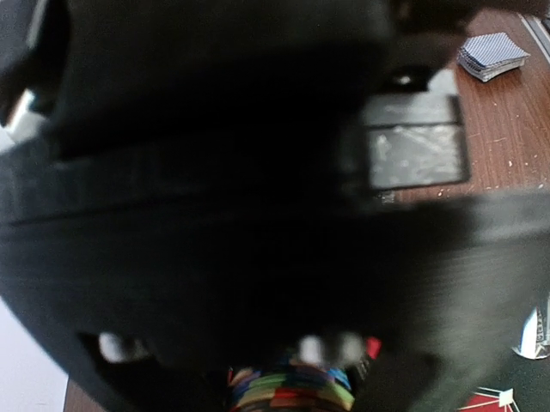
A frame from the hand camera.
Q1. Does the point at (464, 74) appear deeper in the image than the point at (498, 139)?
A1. yes

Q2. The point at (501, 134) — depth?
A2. 25.1cm

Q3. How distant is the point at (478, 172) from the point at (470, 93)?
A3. 12.0cm

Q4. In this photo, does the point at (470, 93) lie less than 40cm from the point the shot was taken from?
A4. yes

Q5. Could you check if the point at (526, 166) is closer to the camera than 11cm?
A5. no

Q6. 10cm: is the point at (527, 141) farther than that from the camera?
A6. yes

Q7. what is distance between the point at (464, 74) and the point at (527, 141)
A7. 12.9cm

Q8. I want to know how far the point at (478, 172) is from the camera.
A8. 24.7cm

